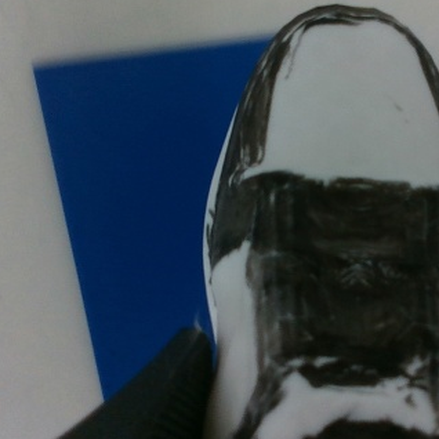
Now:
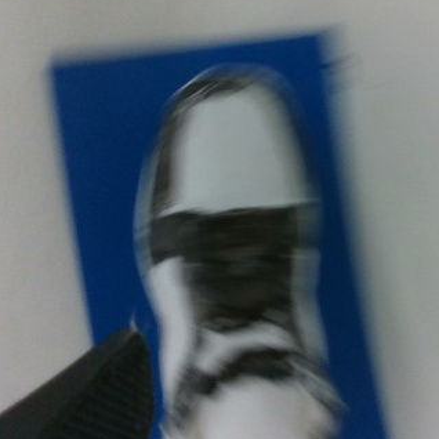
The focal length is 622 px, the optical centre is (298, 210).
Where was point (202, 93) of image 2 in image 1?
moved
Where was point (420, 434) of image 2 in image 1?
hidden
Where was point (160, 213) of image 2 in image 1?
moved
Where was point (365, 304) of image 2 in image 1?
hidden
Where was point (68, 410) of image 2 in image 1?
on the gripper
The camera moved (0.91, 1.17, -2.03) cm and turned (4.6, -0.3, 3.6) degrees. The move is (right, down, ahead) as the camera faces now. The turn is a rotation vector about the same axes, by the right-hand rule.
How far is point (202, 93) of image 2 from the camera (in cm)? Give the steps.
In image 1: it moved, so can't triangulate
Estimated depth ~ 18.5 cm
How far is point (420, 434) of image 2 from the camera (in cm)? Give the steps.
In image 1: hidden, so can't triangulate
Estimated depth ~ 24.4 cm
